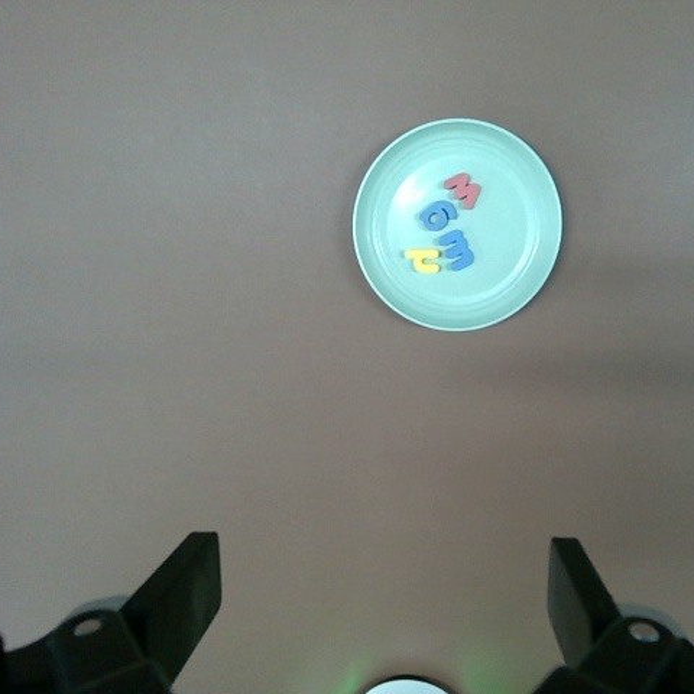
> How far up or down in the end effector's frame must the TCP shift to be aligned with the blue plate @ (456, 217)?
16.1 centimetres up
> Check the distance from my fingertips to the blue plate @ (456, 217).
43.6 centimetres
